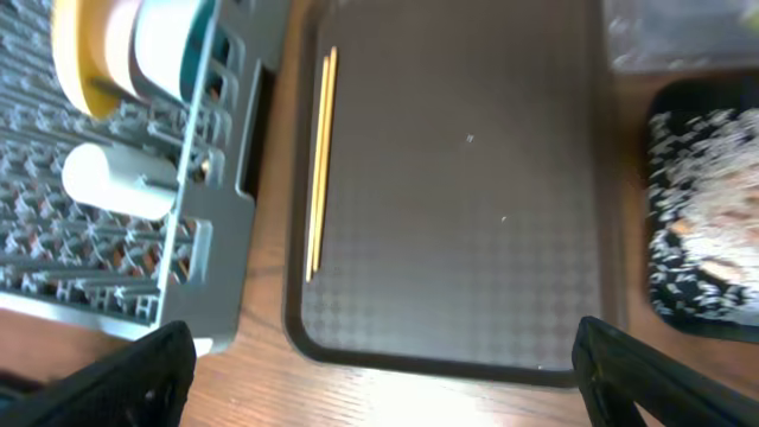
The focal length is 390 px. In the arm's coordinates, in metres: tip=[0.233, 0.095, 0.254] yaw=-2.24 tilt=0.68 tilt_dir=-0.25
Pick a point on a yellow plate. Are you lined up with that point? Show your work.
Yellow plate: pixel (72, 30)
Where the gripper would land if lowered straight down: (469, 302)
Gap right in the picture ≈ -0.325 m
Gap up in the picture ≈ 0.237 m
Picture right, in the arm's axes = (cos(yaw), sin(yaw)) = (cos(-2.24), sin(-2.24)) = (-0.620, -0.784)
Picture up, in the arm's axes = (-sin(yaw), cos(yaw)) = (0.784, -0.620)
Move = gap right × picture right + gap up × picture up = -0.325 × (-0.620, -0.784) + 0.237 × (0.784, -0.620) = (0.387, 0.108) m
New position = tip + move = (0.233, 0.095) + (0.387, 0.108) = (0.620, 0.203) m
Length of the move = √(0.387² + 0.108²) = 0.402 m
Lined up (within 0.02 m)? 0.402 ≥ 0.02, so no
